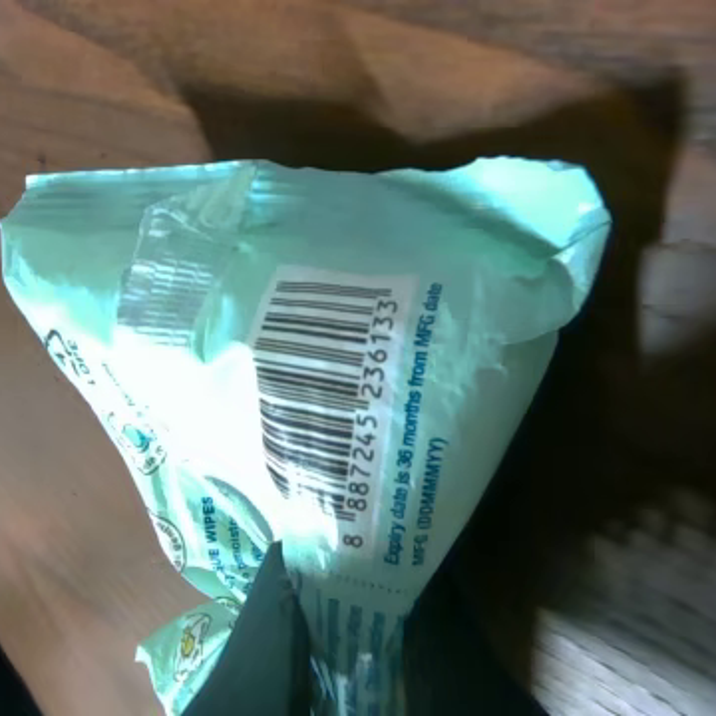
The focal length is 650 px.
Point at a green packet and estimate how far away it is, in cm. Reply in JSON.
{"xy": [297, 319], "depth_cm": 6.6}
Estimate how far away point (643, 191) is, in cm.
6.3
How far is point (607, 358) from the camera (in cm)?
7.1
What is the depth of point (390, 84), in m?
0.078
